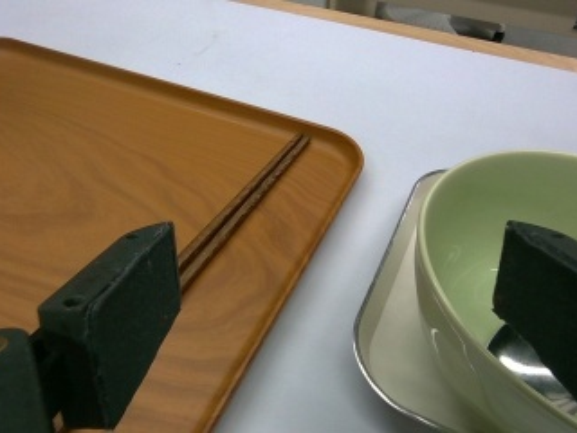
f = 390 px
Input: Less than 100 mm from the camera: is that where the chopsticks located at (238, 211) is? Yes or no?
Output: no
Input: Less than 70 mm from the camera: is that where the surface at (327, 368) is? Yes or no?
Output: no
Input: Less than 100 mm from the camera: is that where the surface at (226, 166) is? Yes or no?
Output: no
Input: Less than 600 mm from the camera: is that where the surface at (60, 36) is? Yes or no?
Output: yes
Input: Less than 130 mm from the camera: is that where the surface at (211, 159) is? Yes or no?
Output: no
